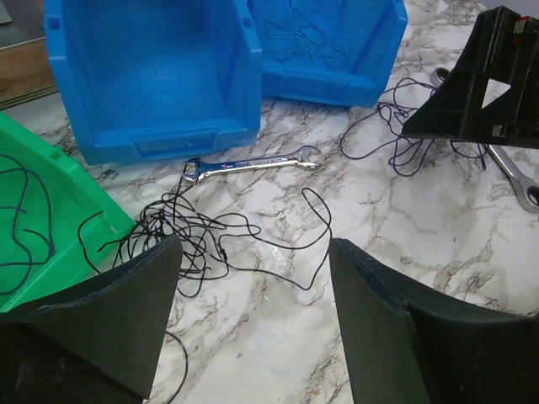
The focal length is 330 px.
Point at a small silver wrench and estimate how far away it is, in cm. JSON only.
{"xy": [200, 170], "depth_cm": 32.9}
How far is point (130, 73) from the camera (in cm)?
34.9
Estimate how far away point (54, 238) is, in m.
0.274
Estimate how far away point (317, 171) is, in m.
0.359
